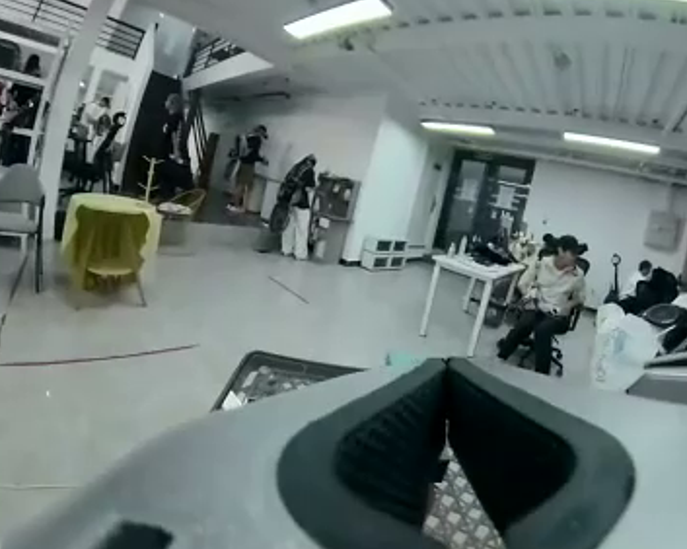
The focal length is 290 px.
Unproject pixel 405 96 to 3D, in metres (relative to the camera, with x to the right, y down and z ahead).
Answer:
(0.868, -2.867, 4.130)

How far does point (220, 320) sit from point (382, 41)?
9.827 feet

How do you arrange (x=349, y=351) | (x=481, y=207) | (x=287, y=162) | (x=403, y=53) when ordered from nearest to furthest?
(x=349, y=351) → (x=403, y=53) → (x=481, y=207) → (x=287, y=162)

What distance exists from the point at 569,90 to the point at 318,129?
13.193 feet

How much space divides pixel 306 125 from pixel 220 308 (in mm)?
3850

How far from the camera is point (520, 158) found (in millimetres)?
3979

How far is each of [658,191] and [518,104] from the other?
2.92 metres

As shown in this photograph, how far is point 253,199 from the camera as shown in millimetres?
5604

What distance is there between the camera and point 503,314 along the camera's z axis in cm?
320.4

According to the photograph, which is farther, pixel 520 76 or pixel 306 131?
pixel 306 131

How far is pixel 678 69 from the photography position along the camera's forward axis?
982 mm

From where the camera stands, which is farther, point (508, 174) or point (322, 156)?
point (322, 156)

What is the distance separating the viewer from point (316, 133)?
4.89 meters

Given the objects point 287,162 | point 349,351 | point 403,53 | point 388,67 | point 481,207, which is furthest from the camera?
point 287,162

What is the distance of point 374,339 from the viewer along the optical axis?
2541 millimetres

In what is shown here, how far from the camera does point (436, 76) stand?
3.09 m

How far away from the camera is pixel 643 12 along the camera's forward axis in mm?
767

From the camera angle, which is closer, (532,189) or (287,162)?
(532,189)

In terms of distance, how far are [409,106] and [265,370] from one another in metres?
4.75

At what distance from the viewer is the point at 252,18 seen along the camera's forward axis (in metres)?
2.84

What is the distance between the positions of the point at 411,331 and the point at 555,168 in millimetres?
3800

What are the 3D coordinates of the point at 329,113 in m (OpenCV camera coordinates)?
(-0.361, -2.711, 4.689)

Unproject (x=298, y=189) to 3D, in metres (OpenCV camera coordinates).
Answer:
(-0.674, -1.184, 4.221)
